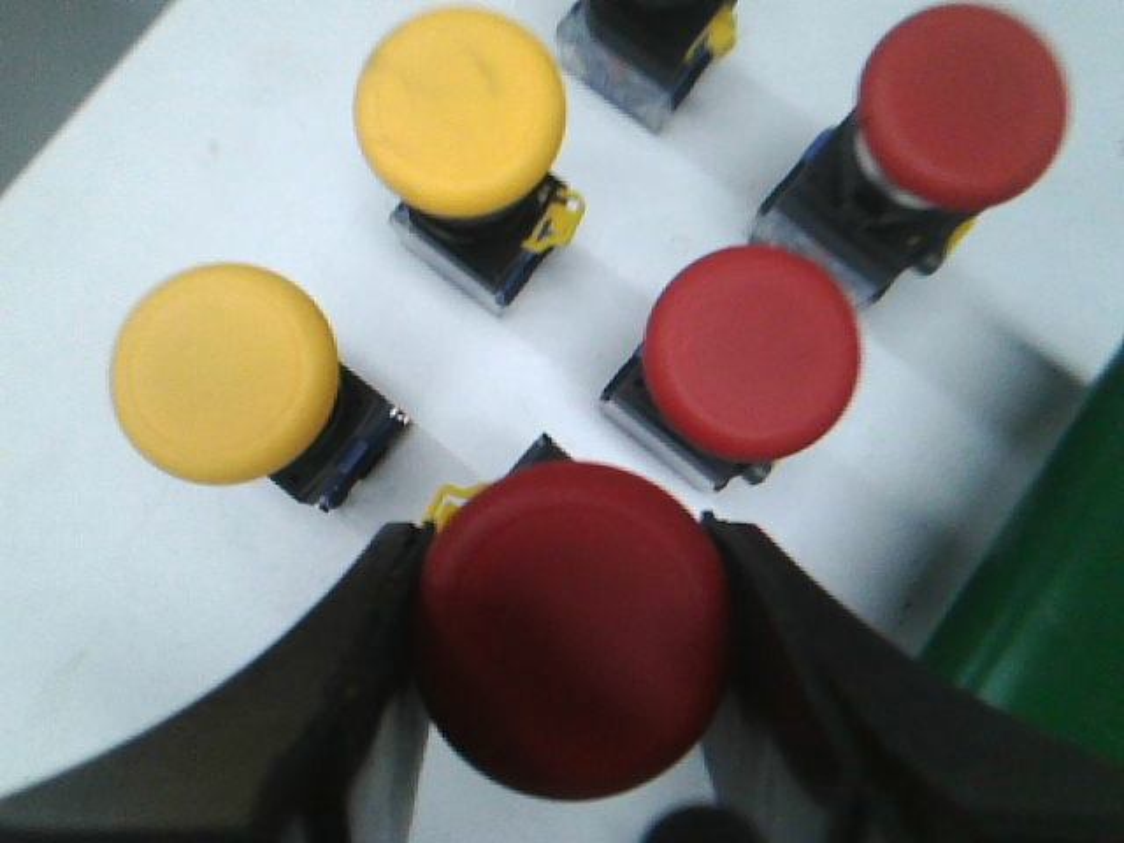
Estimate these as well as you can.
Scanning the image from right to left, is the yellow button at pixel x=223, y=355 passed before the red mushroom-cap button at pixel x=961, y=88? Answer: No
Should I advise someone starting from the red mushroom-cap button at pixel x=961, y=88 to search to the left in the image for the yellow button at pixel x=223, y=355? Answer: Yes
